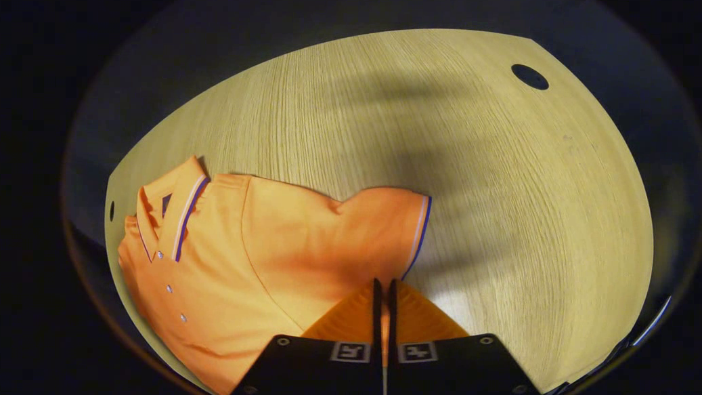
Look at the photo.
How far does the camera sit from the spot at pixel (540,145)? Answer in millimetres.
Estimated at 129 mm.
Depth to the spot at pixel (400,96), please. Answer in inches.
Estimated at 7 in.
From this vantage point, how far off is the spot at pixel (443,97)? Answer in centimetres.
It's roughly 16 cm from the lens.
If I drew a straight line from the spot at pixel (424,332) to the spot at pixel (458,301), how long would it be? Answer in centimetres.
About 6 cm apart.
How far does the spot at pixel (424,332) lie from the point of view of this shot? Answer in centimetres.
The camera is 8 cm from the spot at pixel (424,332).
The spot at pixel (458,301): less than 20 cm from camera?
Yes
